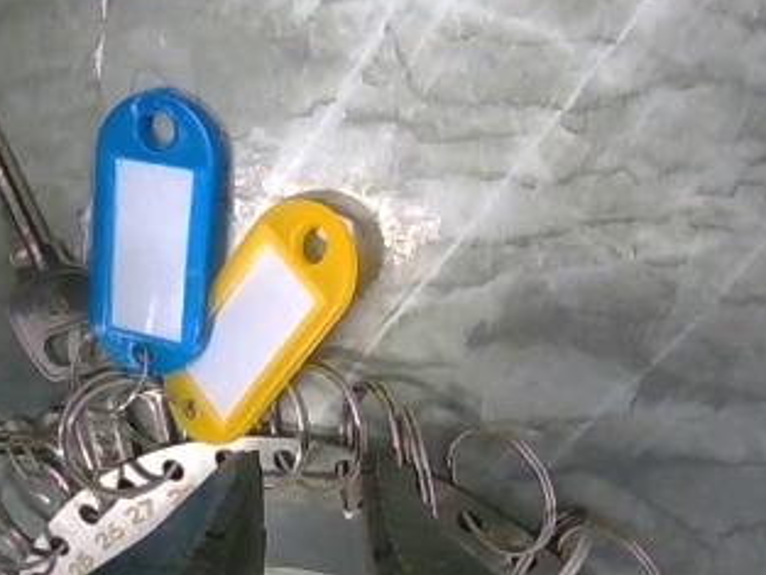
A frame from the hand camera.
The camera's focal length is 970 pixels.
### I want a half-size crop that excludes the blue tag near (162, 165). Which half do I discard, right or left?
left

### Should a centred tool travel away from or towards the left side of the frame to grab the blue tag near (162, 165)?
towards

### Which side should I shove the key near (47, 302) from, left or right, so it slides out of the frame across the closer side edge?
right

